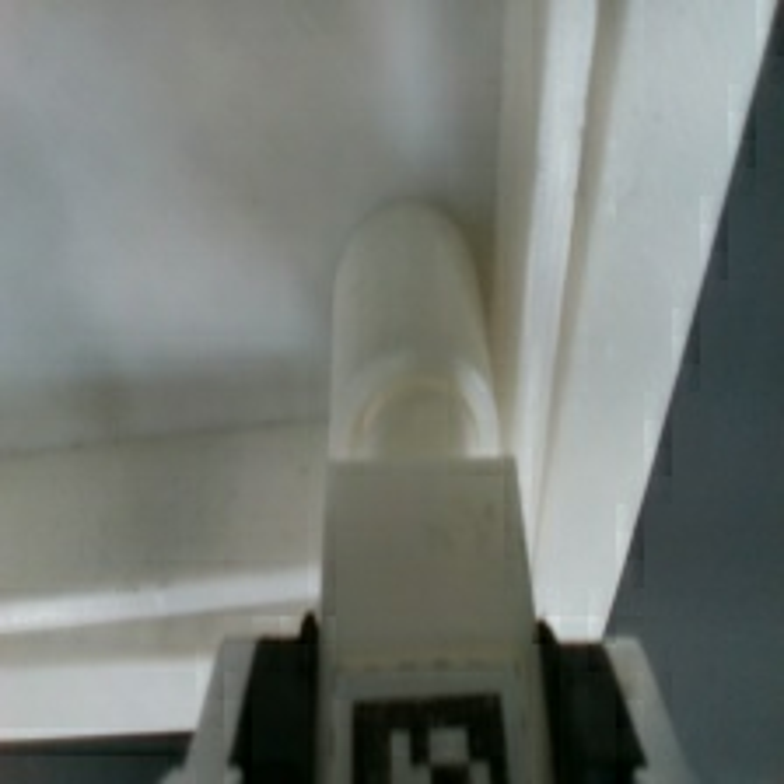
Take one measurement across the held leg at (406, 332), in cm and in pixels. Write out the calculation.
Physical span ≈ 3.0 cm
Endpoints: (334, 332), (484, 332)
Span in the image = 484 - 334 = 150 px
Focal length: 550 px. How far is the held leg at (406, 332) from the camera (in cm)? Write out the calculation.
Distance from the camera = focal length · physical span / span in the image = 550 · 3.0 / 150 = 11.0 cm
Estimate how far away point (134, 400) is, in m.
0.14
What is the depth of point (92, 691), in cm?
13.8
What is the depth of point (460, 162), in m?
0.11
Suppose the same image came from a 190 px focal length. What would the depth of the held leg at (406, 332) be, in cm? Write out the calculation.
Distance from the camera = focal length · physical span / span in the image = 190 · 3.0 / 150 = 3.8 cm
